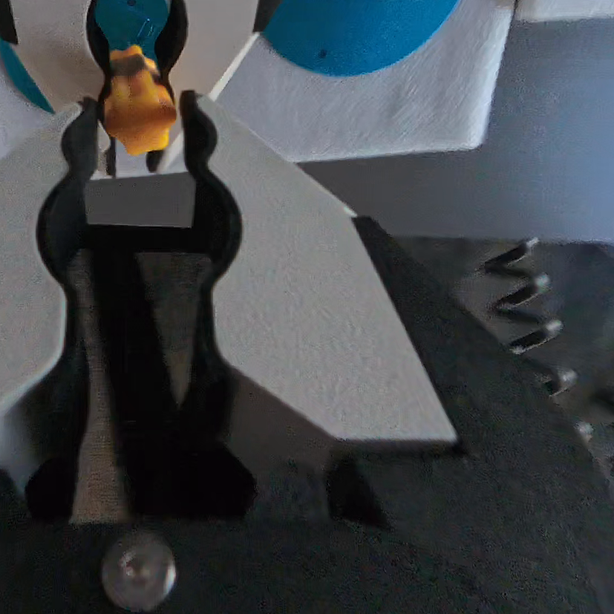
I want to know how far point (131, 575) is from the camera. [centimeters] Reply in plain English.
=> The distance between the lens and point (131, 575) is 5.8 centimeters.
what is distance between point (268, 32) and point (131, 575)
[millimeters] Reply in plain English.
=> Point (268, 32) and point (131, 575) sit about 266 millimeters from each other.
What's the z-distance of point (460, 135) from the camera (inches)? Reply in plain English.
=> The depth of point (460, 135) is 14.3 inches.
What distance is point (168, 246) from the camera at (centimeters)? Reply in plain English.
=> The camera sees point (168, 246) at a depth of 111.9 centimeters.
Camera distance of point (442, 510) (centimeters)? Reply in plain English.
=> In camera coordinates, point (442, 510) has a depth of 7.0 centimeters.
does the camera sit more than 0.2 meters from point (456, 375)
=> No.
